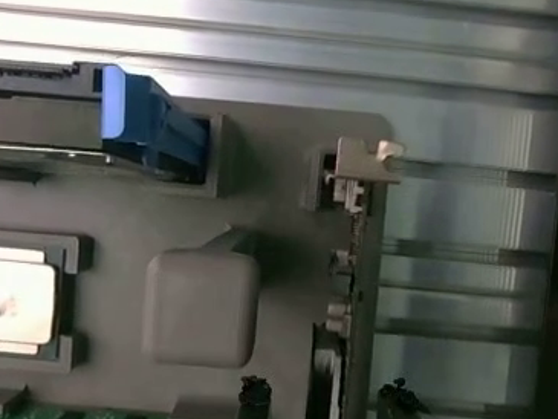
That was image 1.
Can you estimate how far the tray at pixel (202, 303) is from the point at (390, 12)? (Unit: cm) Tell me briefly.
Roughly 20.2 centimeters.
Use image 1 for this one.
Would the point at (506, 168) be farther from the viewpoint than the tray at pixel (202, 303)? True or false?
true
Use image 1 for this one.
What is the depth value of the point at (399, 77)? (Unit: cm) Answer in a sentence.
I'd say 29.8 centimeters.
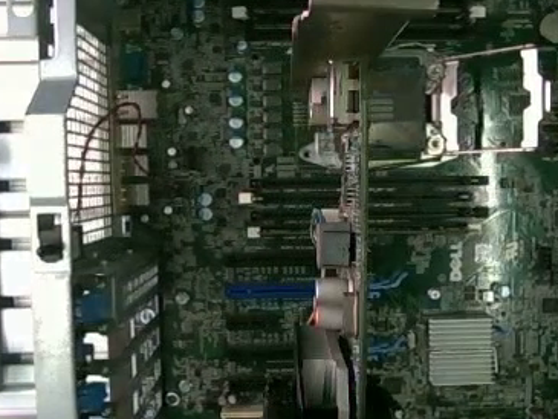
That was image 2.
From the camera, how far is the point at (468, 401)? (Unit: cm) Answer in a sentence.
The camera is 39.4 centimeters from the point at (468, 401).
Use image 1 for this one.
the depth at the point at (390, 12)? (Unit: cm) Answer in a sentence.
The camera is 29.7 centimeters from the point at (390, 12).
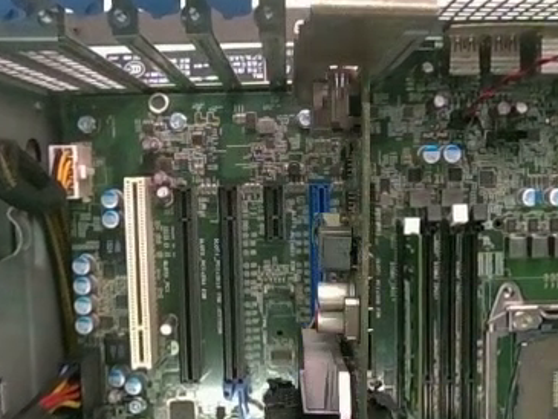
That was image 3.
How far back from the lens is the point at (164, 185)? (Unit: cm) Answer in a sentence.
It's roughly 26.9 centimeters from the lens.
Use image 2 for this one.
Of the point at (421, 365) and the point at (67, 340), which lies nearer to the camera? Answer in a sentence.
The point at (67, 340) is closer.
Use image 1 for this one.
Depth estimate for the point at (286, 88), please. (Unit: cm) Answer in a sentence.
Its depth is about 29.9 centimeters.
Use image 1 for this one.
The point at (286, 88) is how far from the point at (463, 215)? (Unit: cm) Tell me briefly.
Estimated: 10.9 centimeters.
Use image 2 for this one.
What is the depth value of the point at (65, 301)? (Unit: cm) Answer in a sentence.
The camera is 24.4 centimeters from the point at (65, 301).
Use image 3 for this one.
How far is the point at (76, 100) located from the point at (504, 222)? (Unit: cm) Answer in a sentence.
The distance is about 20.4 centimeters.
